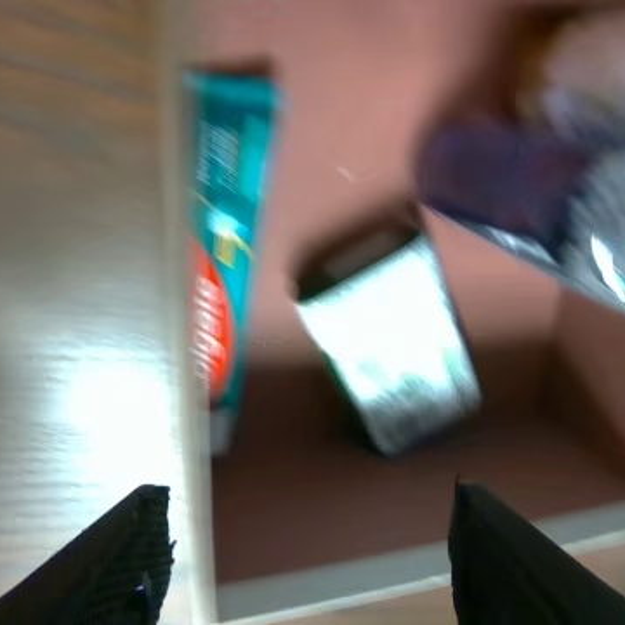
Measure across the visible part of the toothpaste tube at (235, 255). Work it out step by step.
Actual size ≈ 13.1 cm
Edge pixels: (232, 76), (238, 406)
Size in pixels = sqrt((238 - 232)^2 + (406 - 76)^2) = 330 px
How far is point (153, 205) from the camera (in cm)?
20.8
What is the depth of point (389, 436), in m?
0.24
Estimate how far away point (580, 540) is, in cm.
21.0
